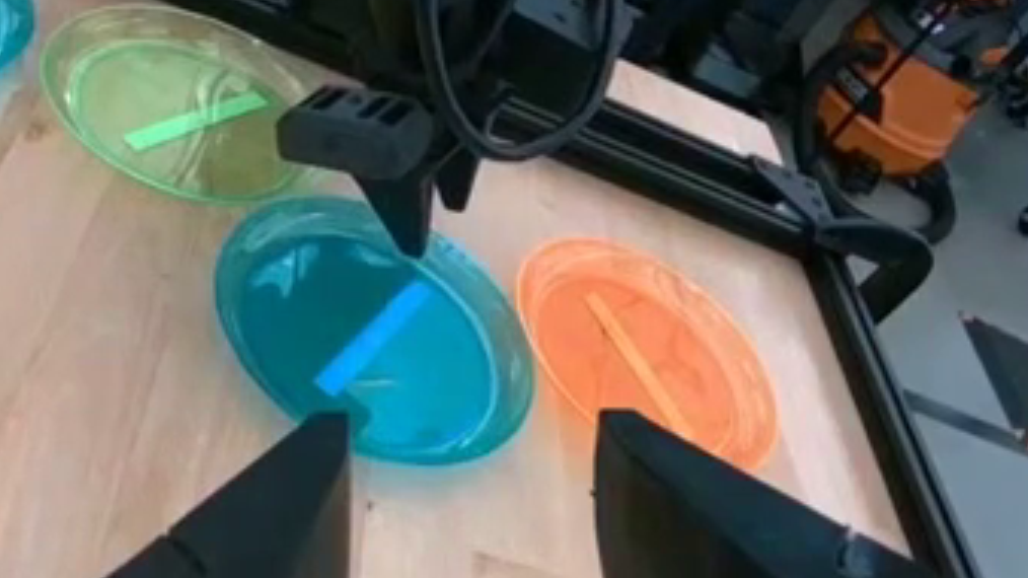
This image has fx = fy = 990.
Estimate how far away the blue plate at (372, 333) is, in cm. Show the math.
True size ~ 15.6 cm
Edge pixels: (224, 255), (529, 408)
Size in pixels = sqrt((529 - 224)**2 + (408 - 255)**2) = 341 px
Depth = focal length * true size / size in pixels = 990 * 15.6 / 341 = 45.3 cm
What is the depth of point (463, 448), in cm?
42.2
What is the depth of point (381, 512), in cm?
38.9
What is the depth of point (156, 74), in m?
0.521
